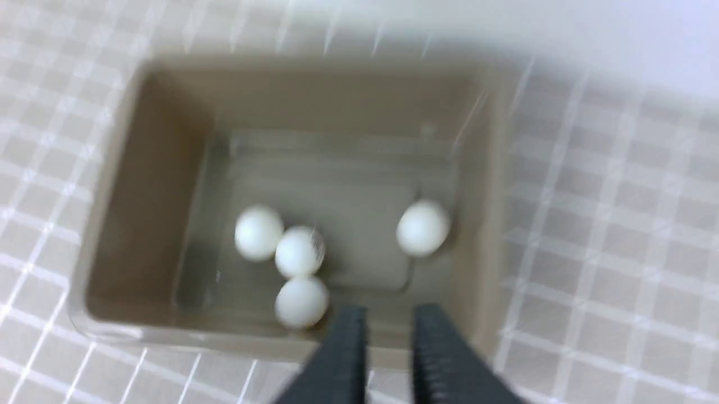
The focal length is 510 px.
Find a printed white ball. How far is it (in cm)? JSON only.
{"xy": [423, 228], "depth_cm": 42.6}
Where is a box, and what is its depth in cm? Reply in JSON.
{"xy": [330, 138], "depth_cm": 48.8}
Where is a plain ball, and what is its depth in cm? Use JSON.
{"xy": [303, 296], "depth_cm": 41.8}
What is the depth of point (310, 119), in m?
0.470
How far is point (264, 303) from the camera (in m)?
0.453
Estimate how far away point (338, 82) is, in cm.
41.6
